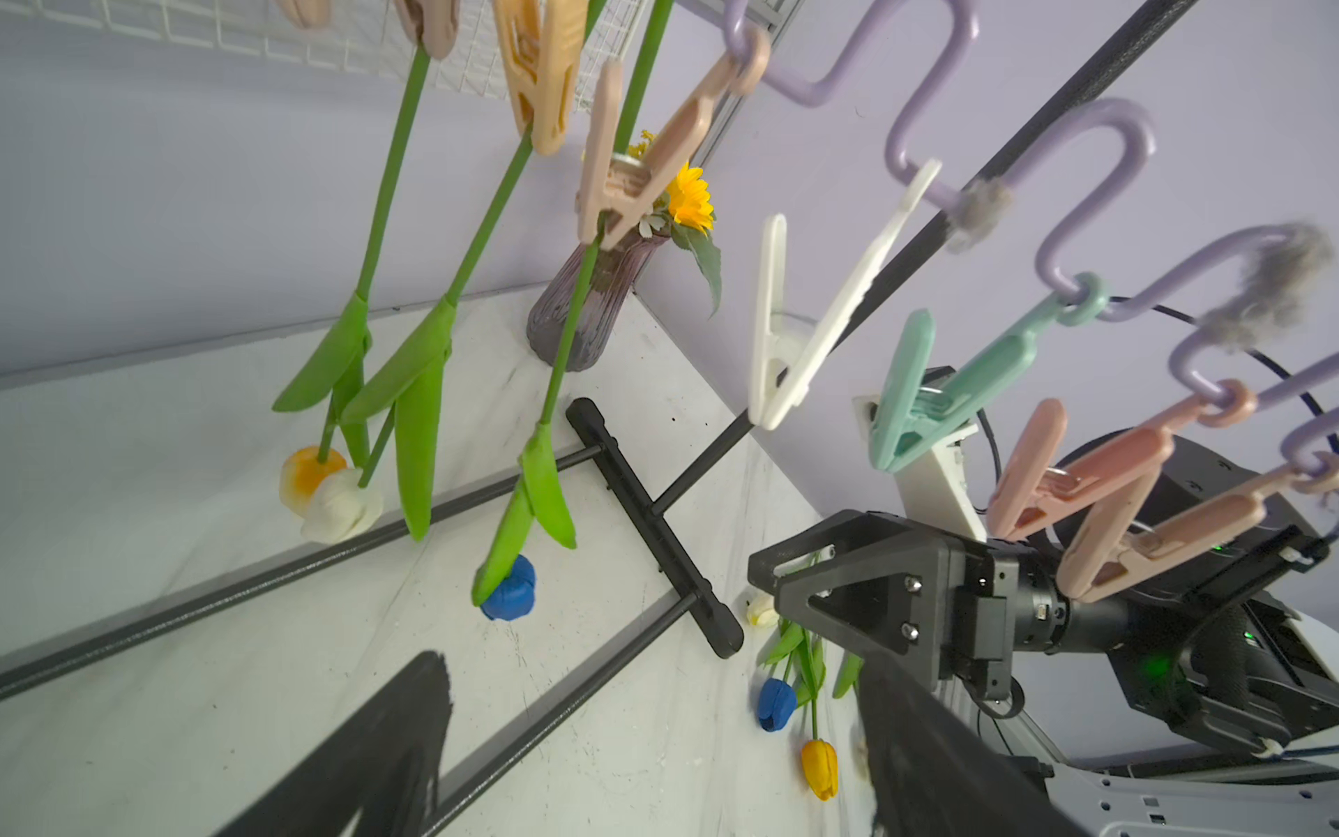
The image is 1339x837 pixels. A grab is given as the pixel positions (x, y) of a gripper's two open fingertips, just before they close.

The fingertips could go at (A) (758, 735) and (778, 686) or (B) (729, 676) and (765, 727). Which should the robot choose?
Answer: A

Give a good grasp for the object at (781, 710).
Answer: [[749, 680], [787, 732]]

